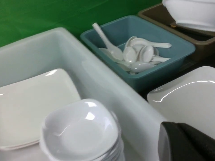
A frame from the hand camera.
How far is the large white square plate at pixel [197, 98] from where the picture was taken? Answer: 53.0 centimetres.
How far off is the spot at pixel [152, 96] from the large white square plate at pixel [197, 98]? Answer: 11.0 centimetres.
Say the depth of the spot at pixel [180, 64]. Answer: 57.3 centimetres.
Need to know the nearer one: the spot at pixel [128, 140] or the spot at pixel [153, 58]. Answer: The spot at pixel [128, 140].
